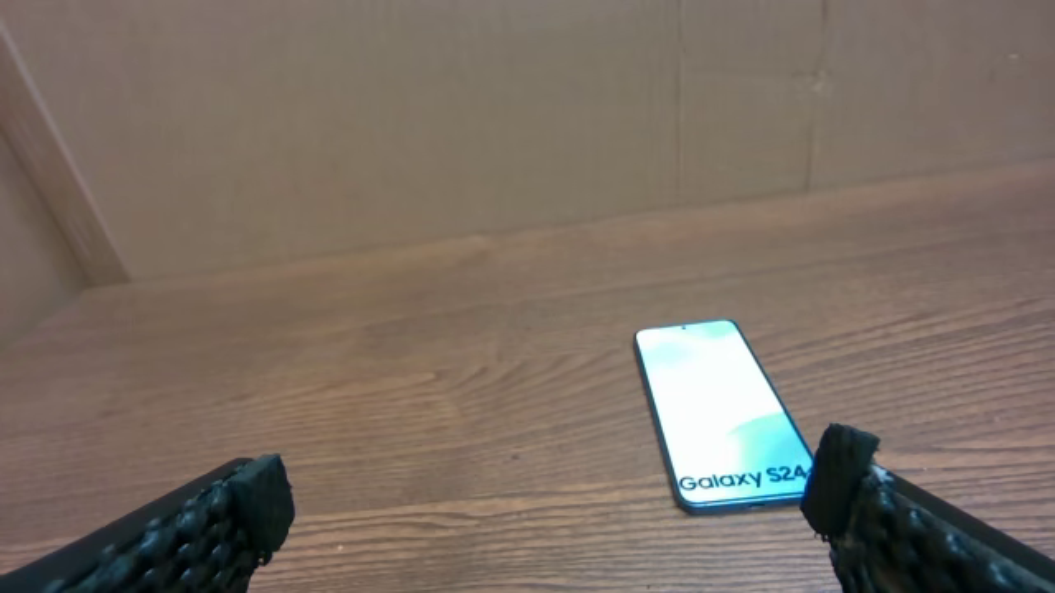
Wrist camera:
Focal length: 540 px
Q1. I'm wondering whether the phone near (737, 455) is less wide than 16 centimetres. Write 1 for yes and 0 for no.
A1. 1

